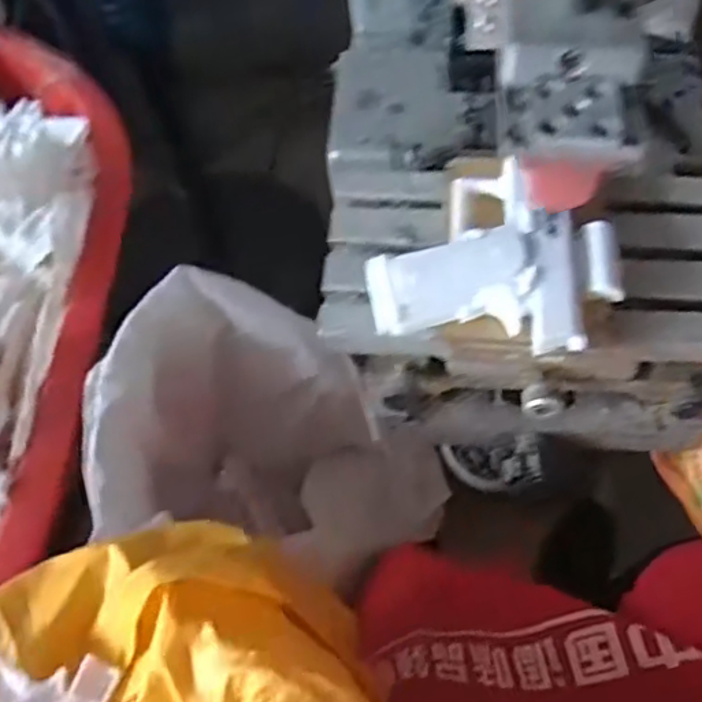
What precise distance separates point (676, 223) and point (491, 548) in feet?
2.485

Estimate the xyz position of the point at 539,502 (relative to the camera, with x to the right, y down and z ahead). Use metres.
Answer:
(0.279, 0.224, 1.088)

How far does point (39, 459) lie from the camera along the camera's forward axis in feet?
2.398

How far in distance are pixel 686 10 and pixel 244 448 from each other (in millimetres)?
646

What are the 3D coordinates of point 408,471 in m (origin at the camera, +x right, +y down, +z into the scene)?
(0.065, 0.131, 0.816)

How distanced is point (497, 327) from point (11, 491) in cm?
50.8

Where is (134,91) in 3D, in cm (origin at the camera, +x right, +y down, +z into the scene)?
(-36.7, -44.7, 142.2)

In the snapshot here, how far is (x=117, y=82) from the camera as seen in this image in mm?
1418

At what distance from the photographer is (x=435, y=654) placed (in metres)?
0.552

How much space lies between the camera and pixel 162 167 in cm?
147.9

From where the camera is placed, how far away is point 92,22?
53.41 inches

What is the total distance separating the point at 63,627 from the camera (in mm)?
507

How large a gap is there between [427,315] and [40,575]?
0.342m

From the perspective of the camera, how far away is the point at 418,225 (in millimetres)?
450

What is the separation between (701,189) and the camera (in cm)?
45.3

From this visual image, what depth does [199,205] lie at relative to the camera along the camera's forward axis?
151.9cm
